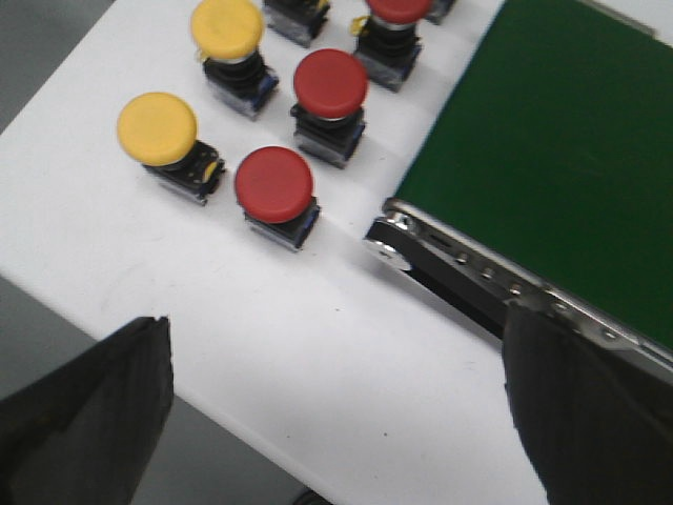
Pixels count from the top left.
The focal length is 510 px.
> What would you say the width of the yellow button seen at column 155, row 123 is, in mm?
37
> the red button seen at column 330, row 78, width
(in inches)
1.5
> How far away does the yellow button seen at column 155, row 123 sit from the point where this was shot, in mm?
249
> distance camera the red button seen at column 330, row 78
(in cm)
26.0
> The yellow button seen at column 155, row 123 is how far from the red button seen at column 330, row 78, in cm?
8.9
